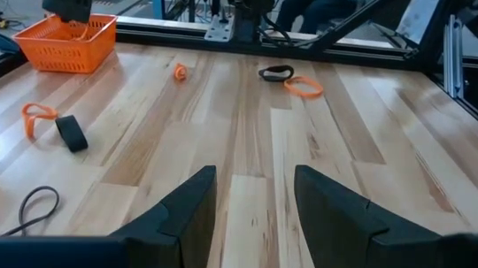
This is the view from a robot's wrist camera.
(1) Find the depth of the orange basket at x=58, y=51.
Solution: 42.6 cm
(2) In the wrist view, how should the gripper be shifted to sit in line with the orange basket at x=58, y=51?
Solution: 27.2 cm to the left; 2.0 cm up
